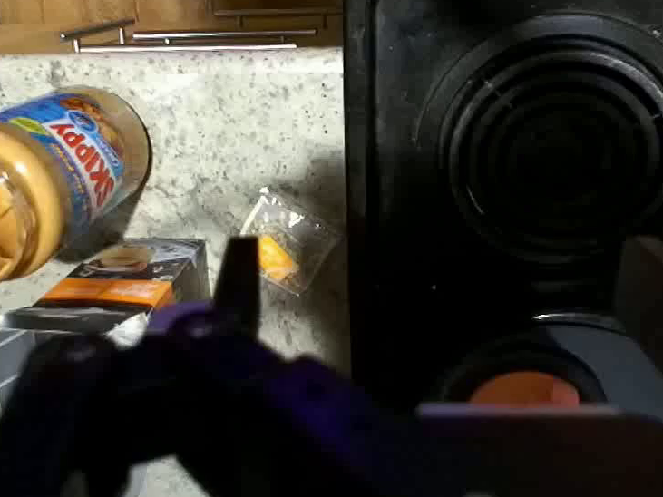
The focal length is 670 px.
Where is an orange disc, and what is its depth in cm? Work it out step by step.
Pixel: (523, 389)
Opposite edges: (475, 390), (575, 388)
Size in the image = √((575 - 475)² + (390 - 388)²) = 100 px
Real size ≈ 4.8 cm
Distance = focal length · real size / size in the image = 670 · 4.8 / 100 = 32.2 cm
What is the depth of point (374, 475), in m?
0.075
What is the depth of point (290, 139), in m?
0.523
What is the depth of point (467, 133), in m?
0.448
